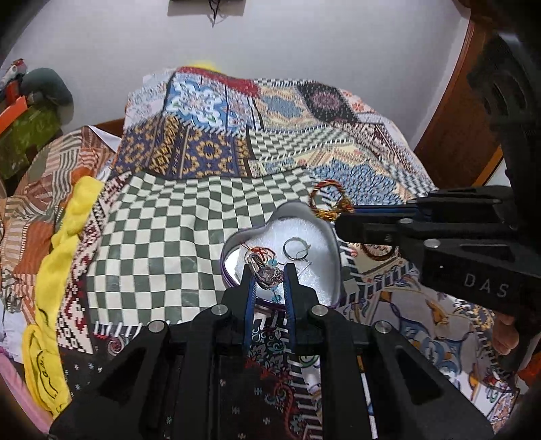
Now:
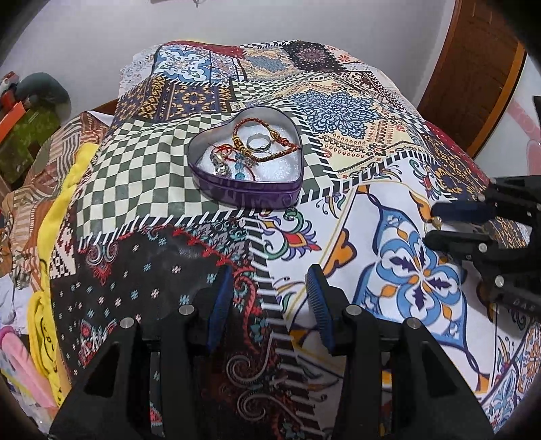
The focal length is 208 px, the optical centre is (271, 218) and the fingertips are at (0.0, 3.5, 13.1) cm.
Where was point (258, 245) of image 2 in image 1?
[294, 357]
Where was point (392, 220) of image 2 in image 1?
[409, 331]
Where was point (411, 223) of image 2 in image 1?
[425, 331]
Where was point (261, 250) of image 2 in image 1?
[297, 360]
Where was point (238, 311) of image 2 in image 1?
[280, 412]
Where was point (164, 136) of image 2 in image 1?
[184, 216]
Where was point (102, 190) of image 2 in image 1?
[117, 276]
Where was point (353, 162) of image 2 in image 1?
[377, 263]
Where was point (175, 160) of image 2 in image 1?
[201, 252]
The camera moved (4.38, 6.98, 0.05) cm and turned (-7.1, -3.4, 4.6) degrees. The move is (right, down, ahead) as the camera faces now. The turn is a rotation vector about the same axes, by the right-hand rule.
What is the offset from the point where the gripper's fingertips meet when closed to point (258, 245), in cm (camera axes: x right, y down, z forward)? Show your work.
Match in image 1: (294, 357)
Lens distortion: too large to triangulate
Depth ≈ 14.8 cm
Right of the camera = (x - centre x) * depth / focal length = (258 - 271) * 14.8 / 208 = -0.9 cm
Down from the camera = (y - centre y) * depth / focal length = (245 - 218) * 14.8 / 208 = 1.9 cm
From the fingertips = (right, down, depth) - fingertips = (-0.9, 1.9, 14.8) - (0.0, 3.5, 13.1) = (-0.9, -1.6, 1.7) cm
Would the fingertips close on that exact spot? no
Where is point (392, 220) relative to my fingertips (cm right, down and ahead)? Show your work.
Match in image 1: (409, 331)
Lens distortion: too large to triangulate
Depth ≈ 12.8 cm
Right of the camera ≈ 8.4 cm
Down from the camera ≈ 0.1 cm
From the fingertips = (right, down, depth) - fingertips = (8.4, 0.1, 12.8) - (0.0, 3.5, 13.1) = (8.4, -3.4, -0.3) cm
Would the fingertips close on that exact spot? no
